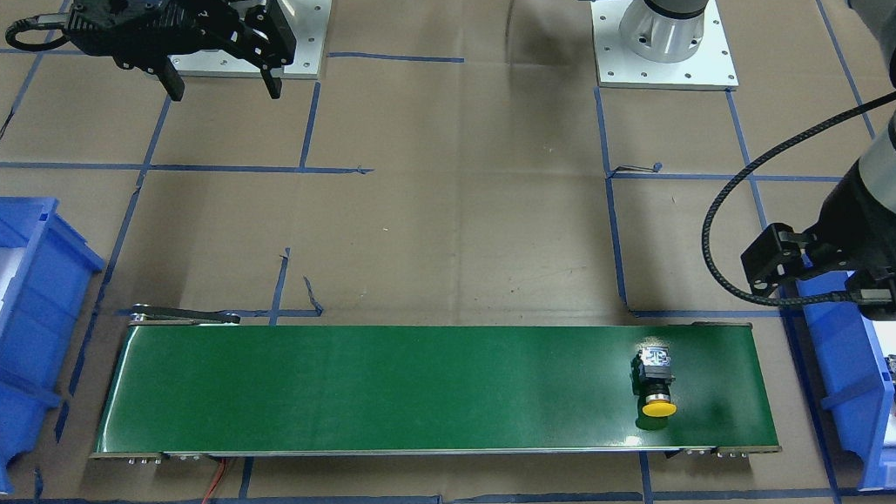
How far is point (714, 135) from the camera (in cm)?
104.0
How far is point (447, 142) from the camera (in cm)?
99.8
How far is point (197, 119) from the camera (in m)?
1.00
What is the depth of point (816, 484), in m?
0.77
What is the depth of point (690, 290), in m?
0.89
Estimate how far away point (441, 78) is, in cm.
107.5
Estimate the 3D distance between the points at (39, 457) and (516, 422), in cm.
58.2
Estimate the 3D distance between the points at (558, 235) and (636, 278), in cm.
13.2
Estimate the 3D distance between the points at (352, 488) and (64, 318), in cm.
44.0
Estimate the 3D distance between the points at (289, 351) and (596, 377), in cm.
38.0
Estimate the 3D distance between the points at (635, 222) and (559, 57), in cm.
35.2
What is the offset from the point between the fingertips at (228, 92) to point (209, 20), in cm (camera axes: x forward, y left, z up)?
-8.5, -2.3, 4.0
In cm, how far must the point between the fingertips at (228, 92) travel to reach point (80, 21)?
17.8
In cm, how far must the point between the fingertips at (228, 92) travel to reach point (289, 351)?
32.7
